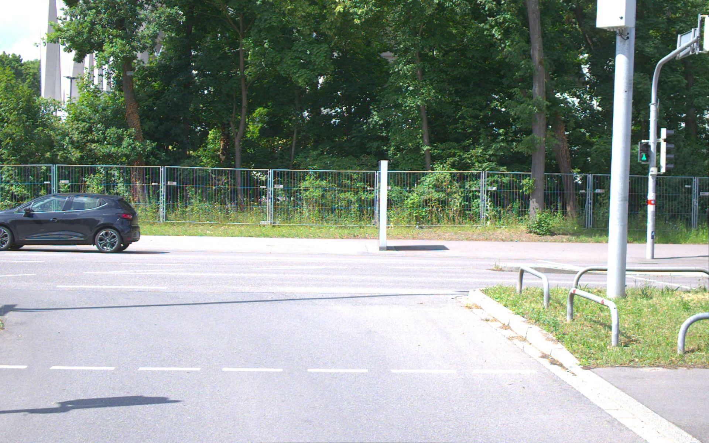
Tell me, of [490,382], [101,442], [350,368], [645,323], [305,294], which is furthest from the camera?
[305,294]

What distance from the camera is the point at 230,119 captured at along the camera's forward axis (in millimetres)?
45731

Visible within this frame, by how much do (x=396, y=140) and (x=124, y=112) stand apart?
958 centimetres

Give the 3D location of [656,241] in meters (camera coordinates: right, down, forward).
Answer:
(9.20, 0.74, 38.29)

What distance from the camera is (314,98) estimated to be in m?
45.4

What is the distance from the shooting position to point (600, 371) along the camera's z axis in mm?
10450

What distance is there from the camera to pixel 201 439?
7690mm

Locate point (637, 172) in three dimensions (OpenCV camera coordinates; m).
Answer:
(9.66, -1.49, 42.78)

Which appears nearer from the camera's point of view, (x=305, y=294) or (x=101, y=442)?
(x=101, y=442)

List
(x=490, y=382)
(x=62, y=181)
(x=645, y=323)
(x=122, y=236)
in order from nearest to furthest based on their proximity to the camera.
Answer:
(x=490, y=382)
(x=645, y=323)
(x=122, y=236)
(x=62, y=181)

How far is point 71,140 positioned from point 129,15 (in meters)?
4.69

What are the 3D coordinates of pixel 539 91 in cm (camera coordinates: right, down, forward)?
(583, -388, 3940)

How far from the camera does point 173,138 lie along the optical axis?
45836mm

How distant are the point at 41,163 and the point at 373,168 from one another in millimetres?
11264

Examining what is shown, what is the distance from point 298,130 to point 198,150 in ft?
18.8

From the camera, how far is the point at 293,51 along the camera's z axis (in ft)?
140

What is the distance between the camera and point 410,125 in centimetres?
4368

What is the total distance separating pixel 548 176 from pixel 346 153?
915 centimetres

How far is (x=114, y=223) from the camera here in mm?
30386

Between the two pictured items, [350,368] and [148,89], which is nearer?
[350,368]

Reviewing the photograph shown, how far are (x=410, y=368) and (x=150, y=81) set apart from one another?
121ft

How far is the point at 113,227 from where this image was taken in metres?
30.5

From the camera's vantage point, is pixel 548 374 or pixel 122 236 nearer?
pixel 548 374
